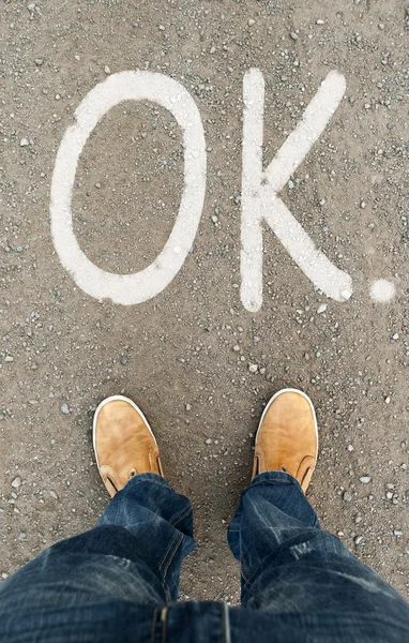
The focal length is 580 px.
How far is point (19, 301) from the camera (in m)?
1.014
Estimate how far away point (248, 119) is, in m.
1.019
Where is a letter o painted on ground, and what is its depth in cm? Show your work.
Pixel: (190, 195)
Opposite edges: (115, 302), (145, 73)
Size in pixels = √((145 - 115)² + (302 - 73)²) = 231 px
True size ≈ 40.4 cm
Distance = focal length · true size / size in pixels = 580 · 40.4 / 231 = 101.4 cm
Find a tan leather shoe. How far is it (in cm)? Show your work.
Pixel: (287, 436)
Opposite edges: (289, 389), (304, 492)
Size in pixels = √((304 - 289)² + (492 - 389)²) = 104 px
True size ≈ 18.4 cm
Distance = focal length · true size / size in pixels = 580 · 18.4 / 104 = 102.6 cm
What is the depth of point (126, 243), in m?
1.017
